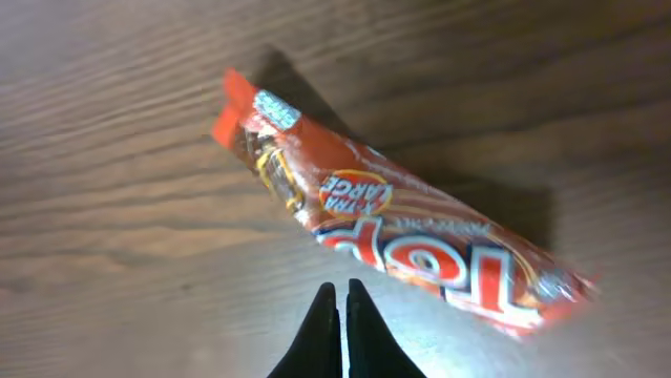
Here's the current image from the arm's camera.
Now determine: the spot at pixel (121, 63) or the spot at pixel (344, 230), which is farther from the camera?
spot at pixel (121, 63)
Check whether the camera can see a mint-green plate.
nope
Say the depth of the table at pixel (105, 158). (Unit: mm) Number only.
201
